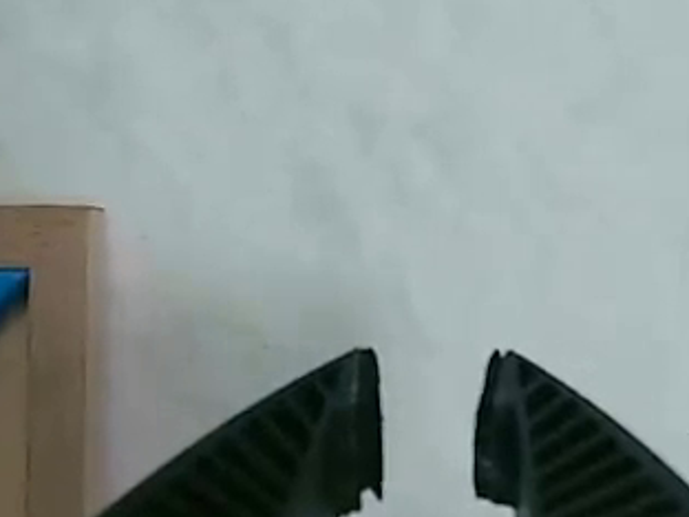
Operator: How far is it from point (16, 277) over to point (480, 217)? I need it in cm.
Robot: 7.5
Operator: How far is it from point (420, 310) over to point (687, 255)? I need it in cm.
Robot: 4.4
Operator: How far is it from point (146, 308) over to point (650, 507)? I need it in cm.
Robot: 9.6
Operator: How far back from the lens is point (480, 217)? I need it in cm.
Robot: 16.2
